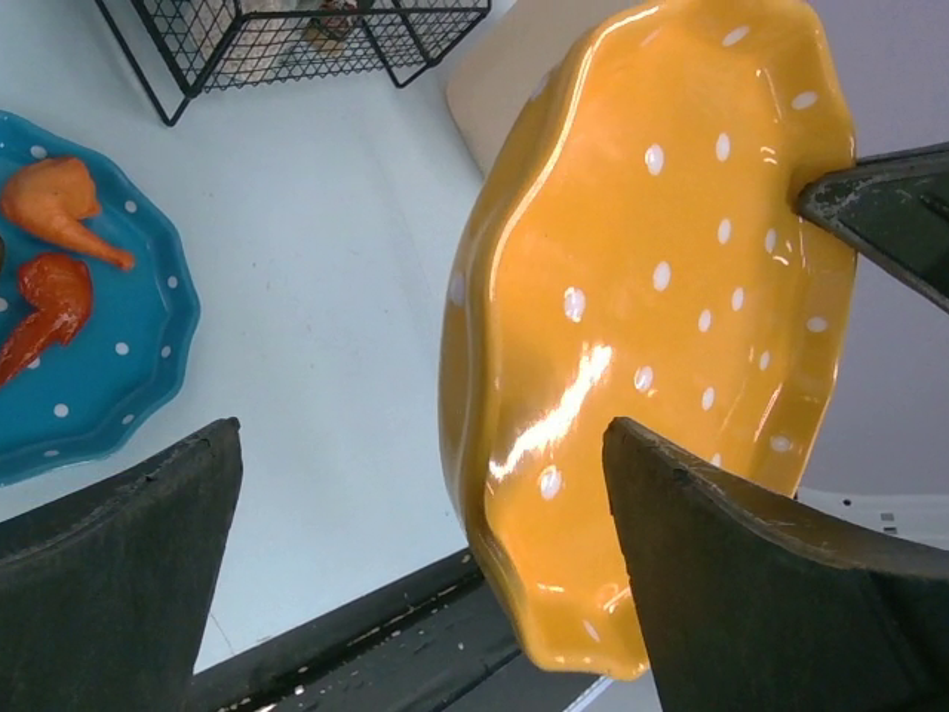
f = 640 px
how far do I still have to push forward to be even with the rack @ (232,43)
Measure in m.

0.295 metres

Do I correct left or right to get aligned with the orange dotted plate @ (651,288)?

right

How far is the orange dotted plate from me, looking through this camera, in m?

0.177 metres

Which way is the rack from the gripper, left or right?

left

